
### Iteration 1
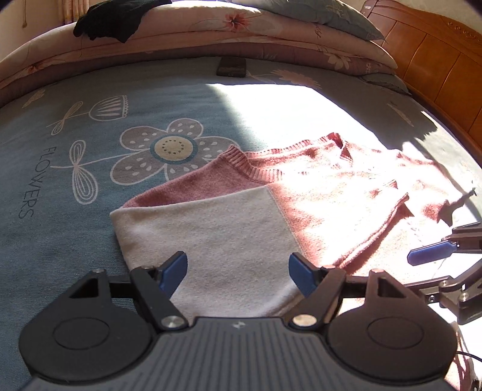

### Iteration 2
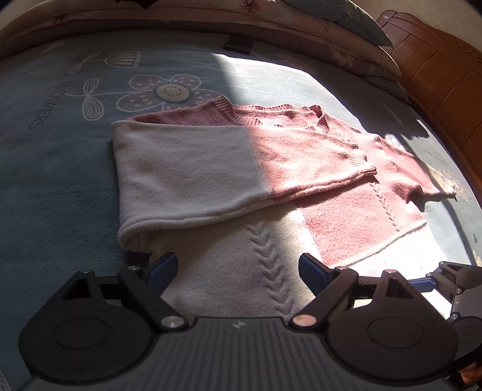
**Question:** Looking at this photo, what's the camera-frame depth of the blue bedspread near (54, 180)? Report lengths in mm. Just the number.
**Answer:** 179

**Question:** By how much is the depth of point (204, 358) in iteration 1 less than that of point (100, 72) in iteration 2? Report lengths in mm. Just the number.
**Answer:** 269

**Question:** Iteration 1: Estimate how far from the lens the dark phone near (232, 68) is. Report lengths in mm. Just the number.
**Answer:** 548

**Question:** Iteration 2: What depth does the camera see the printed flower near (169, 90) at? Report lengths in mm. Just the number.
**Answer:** 318

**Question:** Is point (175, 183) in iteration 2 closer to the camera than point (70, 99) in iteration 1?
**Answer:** Yes.

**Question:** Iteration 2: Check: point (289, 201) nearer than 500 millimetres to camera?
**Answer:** Yes.

